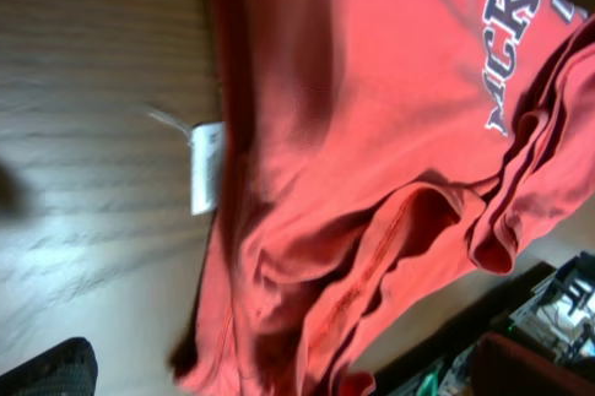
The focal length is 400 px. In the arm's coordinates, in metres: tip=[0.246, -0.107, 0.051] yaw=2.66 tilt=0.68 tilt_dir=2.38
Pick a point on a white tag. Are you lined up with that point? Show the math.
White tag: at (205, 166)
Where the gripper would land if lowered vertically: (168, 228)
Offset right in the picture ≈ 0.015 m
Offset up in the picture ≈ 0.019 m
Picture right, in the arm's axes = (cos(yaw), sin(yaw)) = (cos(2.66), sin(2.66)) = (-0.886, 0.463)
Picture up, in the arm's axes = (-sin(yaw), cos(yaw)) = (-0.463, -0.886)
Move = offset right × picture right + offset up × picture up = 0.015 × (-0.886, 0.463) + 0.019 × (-0.463, -0.886) = (-0.022, -0.010) m
Target = tip + move = (0.246, -0.107) + (-0.022, -0.010) = (0.224, -0.117) m
Distance to move = √((-0.022)² + (-0.010)²) = 0.024 m
Lined up (within 0.02 m)? 0.024 ≥ 0.02, so no
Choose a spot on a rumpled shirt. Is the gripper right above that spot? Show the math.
Rumpled shirt: at (380, 178)
Where the gripper would land if lowered vertically: (168, 228)
Offset right in the picture ≈ 0.084 m
Offset up in the picture ≈ 0.000 m
Picture right, in the arm's axes = (cos(yaw), sin(yaw)) = (cos(2.66), sin(2.66)) = (-0.886, 0.463)
Picture up, in the arm's axes = (-sin(yaw), cos(yaw)) = (-0.463, -0.886)
Move = offset right × picture right + offset up × picture up = 0.084 × (-0.886, 0.463) + 0.000 × (-0.463, -0.886) = (-0.074, 0.039) m
Target = tip + move = (0.246, -0.107) + (-0.074, 0.039) = (0.172, -0.068) m
Distance to move = √((-0.074)² + 0.039²) = 0.084 m
Lined up (within 0.02 m)? 0.084 ≥ 0.02, so no
